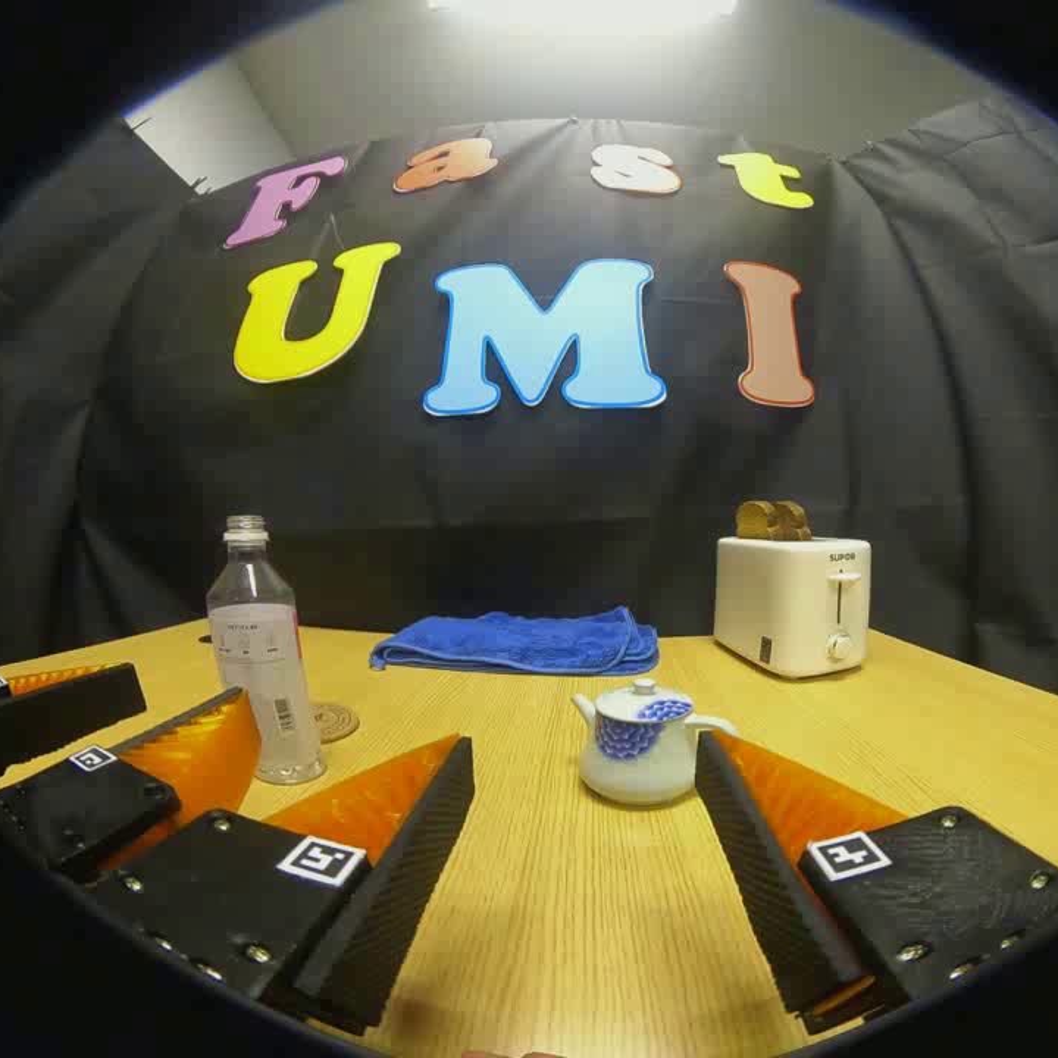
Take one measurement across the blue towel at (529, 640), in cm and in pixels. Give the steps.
Real size: about 34.9 cm
Opposite edges: (382, 640), (656, 640)
Size in the image = 656 - 382 = 274 px
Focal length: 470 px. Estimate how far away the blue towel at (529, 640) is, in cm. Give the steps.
Distance = focal length * real size / size in the image = 470 * 34.9 / 274 = 59.9 cm
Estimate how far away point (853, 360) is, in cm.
68.6
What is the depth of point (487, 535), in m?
0.656
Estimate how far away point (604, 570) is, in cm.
67.1
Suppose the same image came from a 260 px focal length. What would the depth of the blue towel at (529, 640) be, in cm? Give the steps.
Distance = focal length * real size / size in the image = 260 * 34.9 / 274 = 33.1 cm
